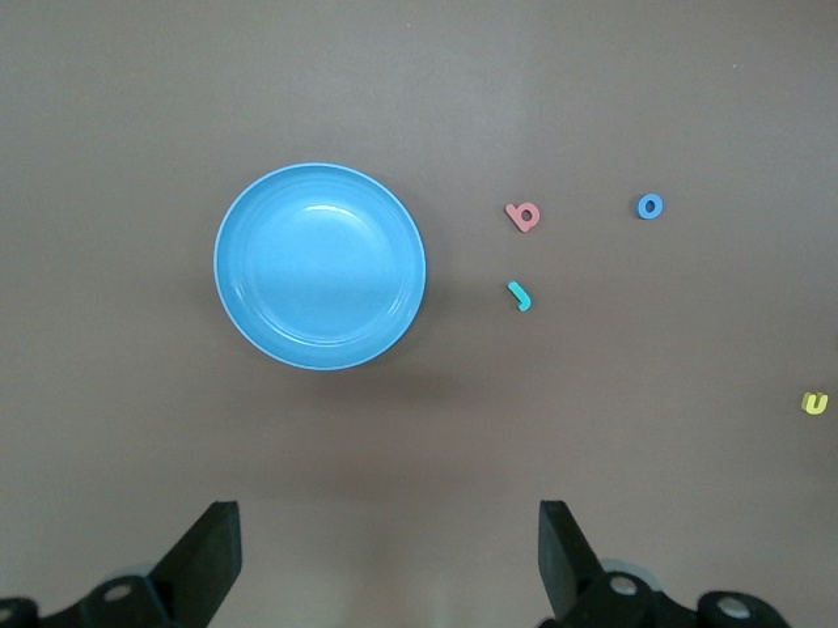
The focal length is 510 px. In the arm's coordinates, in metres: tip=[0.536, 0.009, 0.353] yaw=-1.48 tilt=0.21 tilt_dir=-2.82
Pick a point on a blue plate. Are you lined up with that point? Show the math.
Blue plate: pixel (321, 254)
Where the gripper would land: (395, 281)
Offset right in the picture ≈ -0.071 m
Offset up in the picture ≈ 0.029 m
Picture right, in the arm's axes = (cos(yaw), sin(yaw)) = (cos(-1.48), sin(-1.48)) = (0.091, -0.996)
Picture up, in the arm's axes = (-sin(yaw), cos(yaw)) = (0.996, 0.091)
Move = offset right × picture right + offset up × picture up = -0.071 × (0.091, -0.996) + 0.029 × (0.996, 0.091) = (0.022, 0.073) m
Target = tip + move = (0.536, 0.009) + (0.022, 0.073) = (0.558, 0.082) m
Distance to move = √(0.022² + 0.073²) = 0.076 m
Lined up (within 0.02 m)? 0.076 ≥ 0.02, so no
